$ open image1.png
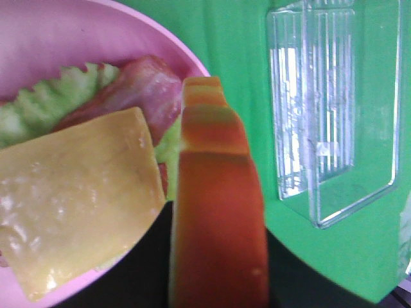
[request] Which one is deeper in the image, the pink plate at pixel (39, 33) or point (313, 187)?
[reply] Point (313, 187)
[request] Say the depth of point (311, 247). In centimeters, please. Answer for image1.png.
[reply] Around 35.7 centimetres
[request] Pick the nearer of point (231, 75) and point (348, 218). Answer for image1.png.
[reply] Point (231, 75)
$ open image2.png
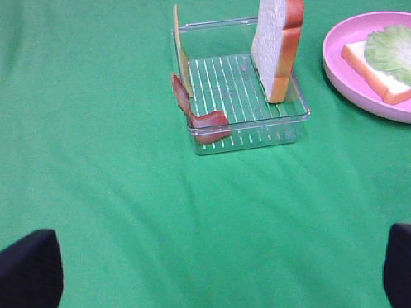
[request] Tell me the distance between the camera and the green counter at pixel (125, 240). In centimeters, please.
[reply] Around 40.3 centimetres
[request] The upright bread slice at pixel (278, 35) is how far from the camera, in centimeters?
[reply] Around 44.6 centimetres
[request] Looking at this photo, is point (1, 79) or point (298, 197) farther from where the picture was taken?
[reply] Point (1, 79)
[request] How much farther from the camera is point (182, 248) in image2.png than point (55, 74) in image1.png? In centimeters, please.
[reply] 21.5 centimetres
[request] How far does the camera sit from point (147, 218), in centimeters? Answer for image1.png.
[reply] Around 19.2 centimetres
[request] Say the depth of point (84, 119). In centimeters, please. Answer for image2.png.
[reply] Around 51.0 centimetres
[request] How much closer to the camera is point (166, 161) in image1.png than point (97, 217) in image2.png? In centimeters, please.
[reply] 22.0 centimetres
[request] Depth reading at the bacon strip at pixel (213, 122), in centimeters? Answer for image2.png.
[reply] Around 45.7 centimetres
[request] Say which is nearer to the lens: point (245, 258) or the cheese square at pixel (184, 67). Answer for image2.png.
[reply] Point (245, 258)
